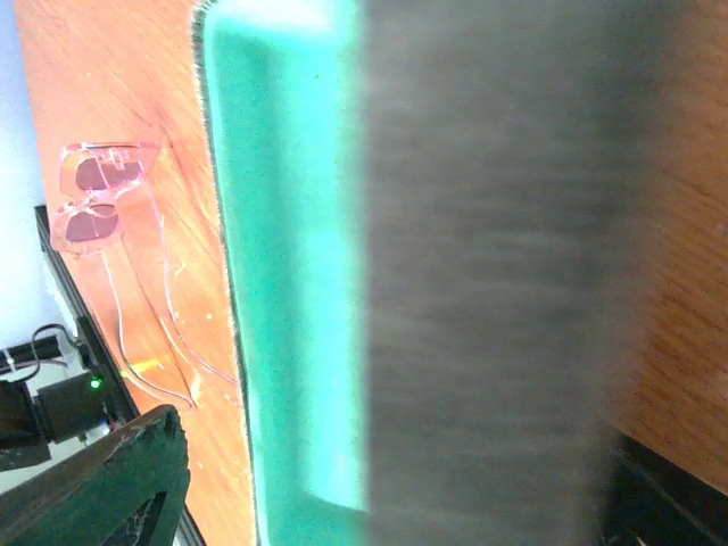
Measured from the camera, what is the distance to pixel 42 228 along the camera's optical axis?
0.64m

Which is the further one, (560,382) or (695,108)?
(560,382)

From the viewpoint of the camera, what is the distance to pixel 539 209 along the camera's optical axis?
91 millimetres

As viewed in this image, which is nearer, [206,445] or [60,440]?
[206,445]

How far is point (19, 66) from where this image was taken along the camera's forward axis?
1.630 feet

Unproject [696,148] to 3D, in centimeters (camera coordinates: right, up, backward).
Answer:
(5.5, 2.0, -7.3)

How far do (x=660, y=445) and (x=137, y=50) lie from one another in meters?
0.28

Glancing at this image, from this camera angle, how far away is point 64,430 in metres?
0.45

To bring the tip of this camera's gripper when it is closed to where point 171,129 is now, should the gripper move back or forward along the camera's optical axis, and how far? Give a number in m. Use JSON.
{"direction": "forward", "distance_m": 0.131}

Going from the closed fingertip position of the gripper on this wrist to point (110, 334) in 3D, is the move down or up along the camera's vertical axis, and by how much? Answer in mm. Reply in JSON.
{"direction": "down", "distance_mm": 35}

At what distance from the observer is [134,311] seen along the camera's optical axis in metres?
0.37

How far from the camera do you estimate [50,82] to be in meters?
0.39

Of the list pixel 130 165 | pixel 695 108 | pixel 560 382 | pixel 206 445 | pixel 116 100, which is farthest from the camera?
pixel 206 445

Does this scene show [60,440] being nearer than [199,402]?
No

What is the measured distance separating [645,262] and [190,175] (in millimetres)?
204

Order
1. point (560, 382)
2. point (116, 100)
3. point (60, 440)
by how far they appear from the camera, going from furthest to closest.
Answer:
point (60, 440), point (116, 100), point (560, 382)

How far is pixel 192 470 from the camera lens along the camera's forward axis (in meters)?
0.36

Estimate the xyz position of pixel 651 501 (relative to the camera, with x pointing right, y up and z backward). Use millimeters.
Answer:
(42, -34, -64)

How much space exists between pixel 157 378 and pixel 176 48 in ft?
0.88

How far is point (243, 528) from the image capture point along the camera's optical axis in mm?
300

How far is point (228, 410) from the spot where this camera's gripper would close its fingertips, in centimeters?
19.6

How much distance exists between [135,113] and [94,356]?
0.36 meters

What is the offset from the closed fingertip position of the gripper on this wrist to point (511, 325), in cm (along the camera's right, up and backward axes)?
(3.1, 2.0, -0.3)

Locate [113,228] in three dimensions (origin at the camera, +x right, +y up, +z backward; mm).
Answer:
(-184, 31, -325)

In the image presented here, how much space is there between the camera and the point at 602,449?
78 millimetres

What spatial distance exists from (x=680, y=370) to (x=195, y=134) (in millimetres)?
204
